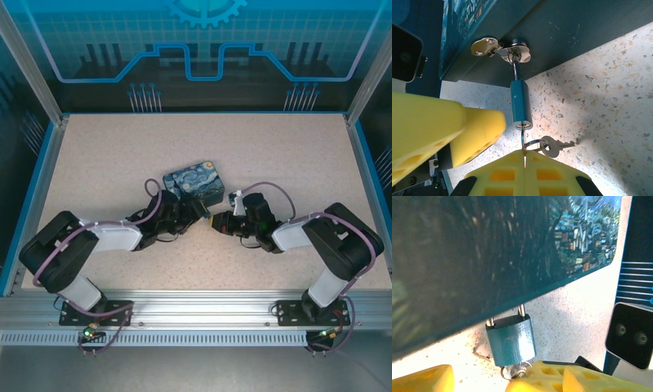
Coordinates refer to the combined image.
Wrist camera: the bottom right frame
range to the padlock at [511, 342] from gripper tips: 0.020 metres
